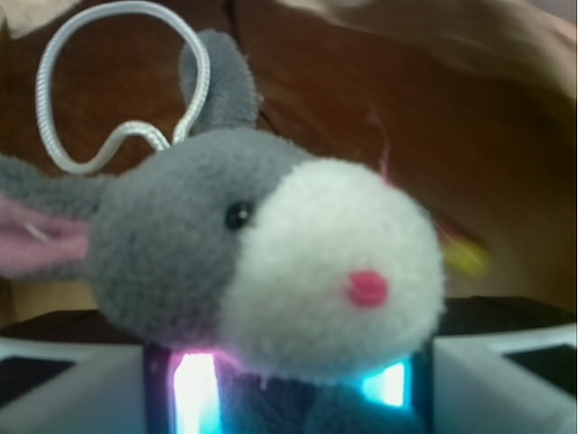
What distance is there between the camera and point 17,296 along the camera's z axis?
128mm
